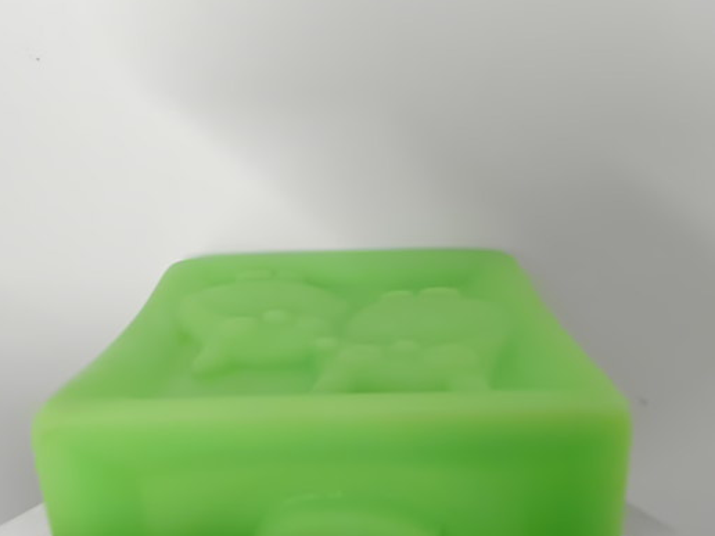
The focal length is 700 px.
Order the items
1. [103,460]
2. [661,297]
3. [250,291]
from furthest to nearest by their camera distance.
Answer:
[661,297], [250,291], [103,460]

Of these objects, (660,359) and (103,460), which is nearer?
(103,460)

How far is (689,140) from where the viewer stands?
109mm

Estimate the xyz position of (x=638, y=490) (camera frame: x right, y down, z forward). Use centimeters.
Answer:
(5.0, 4.0, 12.5)

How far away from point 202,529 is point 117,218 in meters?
0.058

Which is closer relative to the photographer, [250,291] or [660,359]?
[250,291]

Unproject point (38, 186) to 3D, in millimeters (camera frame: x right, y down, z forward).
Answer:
(-50, -13, 111)

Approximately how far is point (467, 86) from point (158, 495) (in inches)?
2.83

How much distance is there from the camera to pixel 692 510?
126 mm

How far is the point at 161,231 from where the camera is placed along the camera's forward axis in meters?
0.113

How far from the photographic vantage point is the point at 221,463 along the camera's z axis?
6.9 centimetres

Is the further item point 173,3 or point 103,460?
point 173,3

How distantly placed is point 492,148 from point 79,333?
0.074 m

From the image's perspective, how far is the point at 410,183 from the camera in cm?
11.1

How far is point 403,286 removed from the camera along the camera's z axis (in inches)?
3.99

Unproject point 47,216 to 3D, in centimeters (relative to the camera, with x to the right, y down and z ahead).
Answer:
(-4.9, -0.8, 11.2)

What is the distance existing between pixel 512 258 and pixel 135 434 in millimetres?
66

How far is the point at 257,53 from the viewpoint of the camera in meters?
0.105

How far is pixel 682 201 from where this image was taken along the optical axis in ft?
0.365

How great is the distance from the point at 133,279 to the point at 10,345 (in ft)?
0.080

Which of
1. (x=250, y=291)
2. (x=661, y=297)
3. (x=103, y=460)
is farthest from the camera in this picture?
(x=661, y=297)

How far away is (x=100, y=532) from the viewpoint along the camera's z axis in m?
0.073
